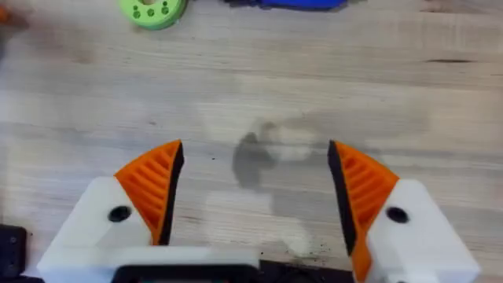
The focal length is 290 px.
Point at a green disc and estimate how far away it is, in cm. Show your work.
Pixel: (154, 16)
Edge pixels: (126, 14), (181, 14)
Size in the image = 181 − 126 = 55 px
True size ≈ 7.1 cm
Distance = focal length × true size ÷ size in the image = 290 × 7.1 ÷ 55 = 37.4 cm
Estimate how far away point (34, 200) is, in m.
0.417
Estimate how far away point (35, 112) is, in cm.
41.1
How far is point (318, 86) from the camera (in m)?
0.370
